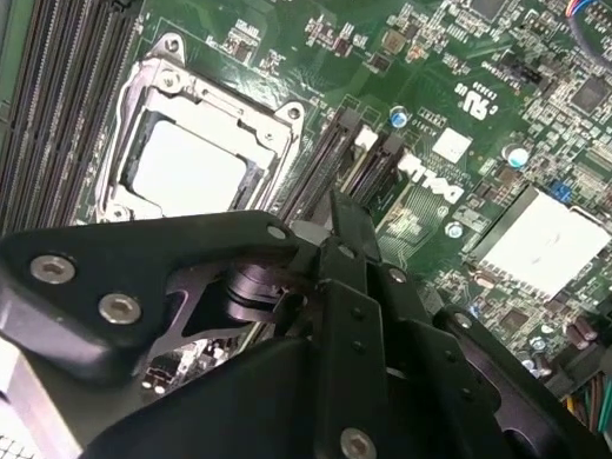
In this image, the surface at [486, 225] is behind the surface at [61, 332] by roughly 6.1 inches.
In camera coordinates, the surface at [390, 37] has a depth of 7.3 inches.
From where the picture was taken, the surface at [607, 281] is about 9.1 inches away.
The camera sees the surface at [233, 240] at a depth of 4.2 inches.
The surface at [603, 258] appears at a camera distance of 8.9 inches.
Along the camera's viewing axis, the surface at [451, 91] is 7.6 inches out.
